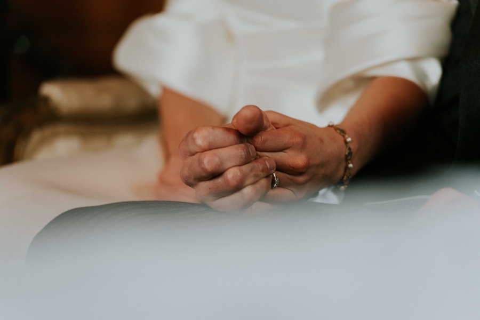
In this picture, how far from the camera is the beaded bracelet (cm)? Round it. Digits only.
58
